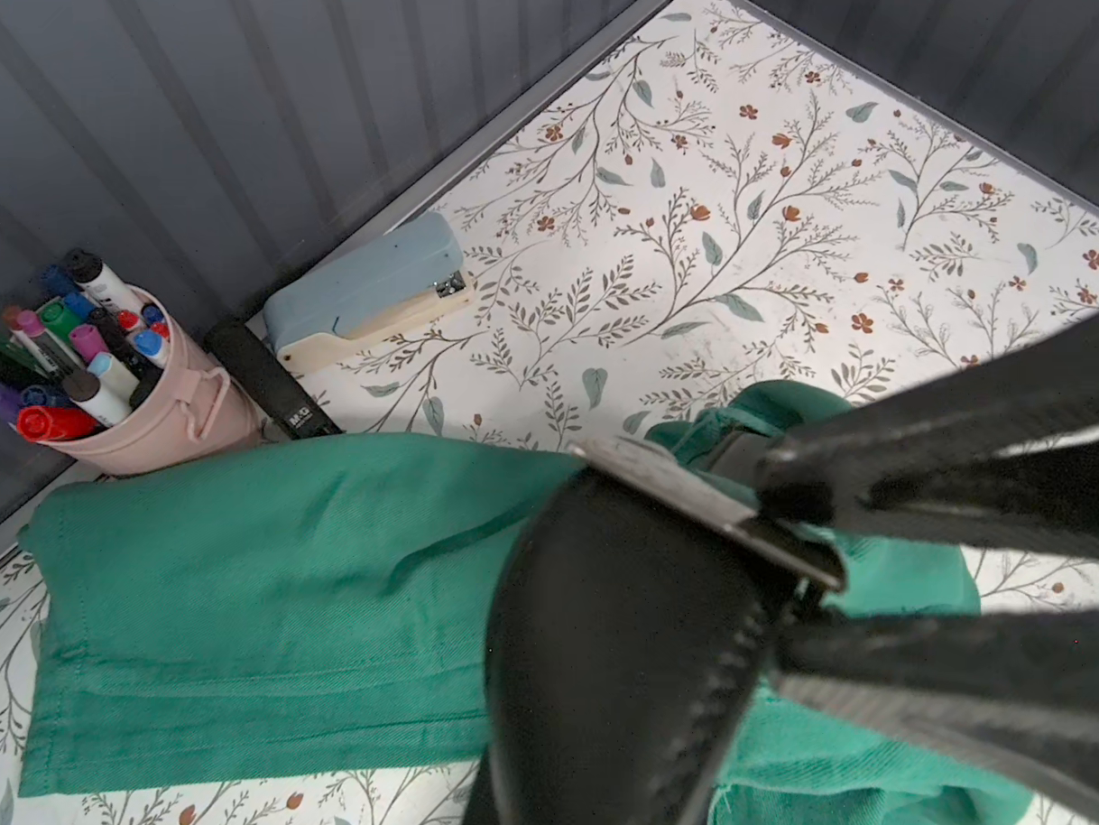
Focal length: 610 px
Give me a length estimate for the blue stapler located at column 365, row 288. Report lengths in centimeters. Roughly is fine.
15 cm

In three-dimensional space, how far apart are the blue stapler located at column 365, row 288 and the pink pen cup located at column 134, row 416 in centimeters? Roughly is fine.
16 cm

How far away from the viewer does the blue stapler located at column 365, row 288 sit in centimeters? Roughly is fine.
42 cm

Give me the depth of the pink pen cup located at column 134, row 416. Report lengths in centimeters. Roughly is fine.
32 cm

